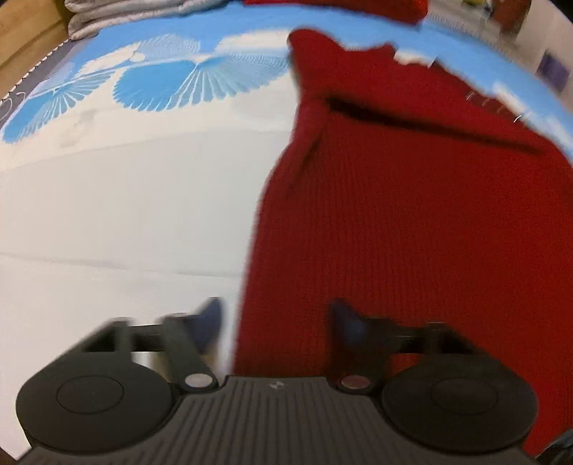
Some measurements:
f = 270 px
**Need depth of pixel (258,40) from the camera. Give it in cm. Digits only.**
34

**Given pixel (279,186) and pixel (183,117), return the one closer to the camera.**
pixel (279,186)

**dist pixel (194,28) to pixel (258,40)? Give it in cm. Digits only.**
17

**How far back from the lens is pixel (294,93)? Give it in cm. Digits only.**
26

